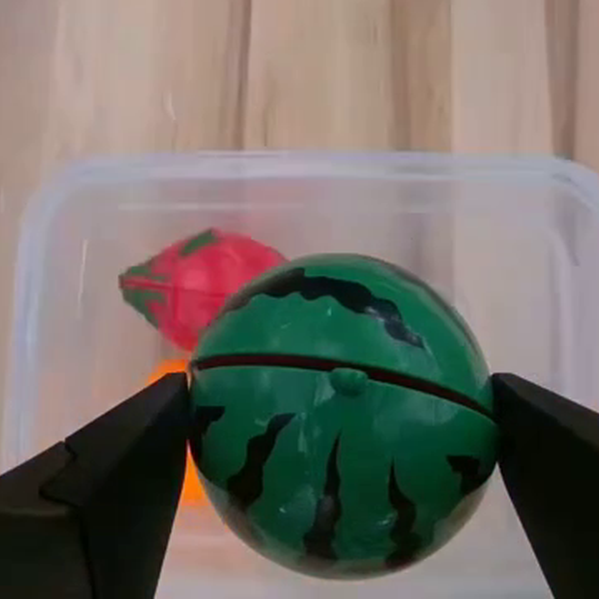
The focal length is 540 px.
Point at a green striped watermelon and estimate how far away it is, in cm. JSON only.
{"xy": [343, 408], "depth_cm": 8.3}
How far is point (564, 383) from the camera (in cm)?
22.7
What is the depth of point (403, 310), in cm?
9.0
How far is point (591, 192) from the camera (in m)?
0.15
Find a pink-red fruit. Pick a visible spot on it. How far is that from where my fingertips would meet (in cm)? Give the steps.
Where the fingertips would meet: pixel (355, 396), depth: about 10.9 cm
Pink-red fruit: pixel (198, 278), depth: about 18.0 cm
Ahead = object depth - fingertip depth = 18.0 - 10.9 = 7.1 cm
Right of the fingertips: about -4.5 cm
Down from the fingertips: about -2.7 cm
Total distance = sqrt(ahead^2 + right^2 + down^2) = sqrt(7.1^2 + (-4.5)^2 + (-2.7)^2) = 8.8 cm
